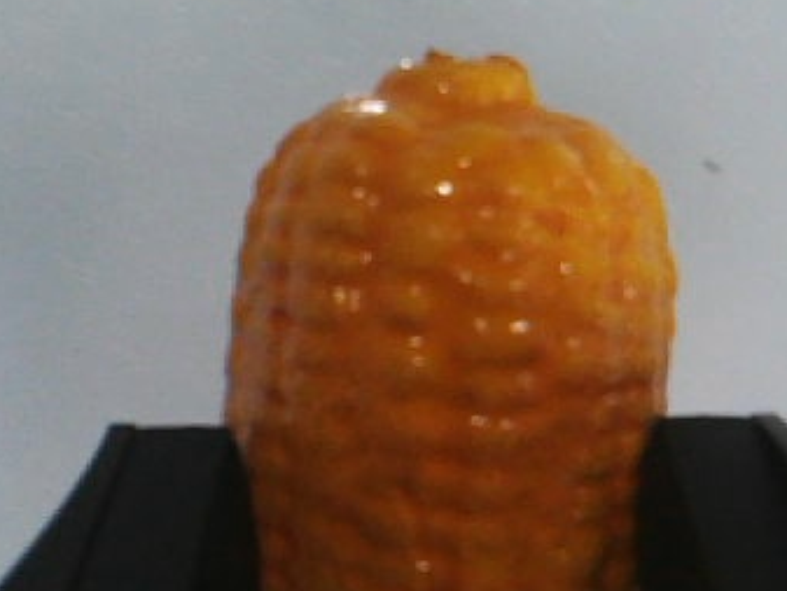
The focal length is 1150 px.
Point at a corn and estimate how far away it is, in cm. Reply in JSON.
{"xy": [451, 307], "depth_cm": 10.0}
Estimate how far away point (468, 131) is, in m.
0.106
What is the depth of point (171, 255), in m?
0.237
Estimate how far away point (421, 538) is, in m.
0.101
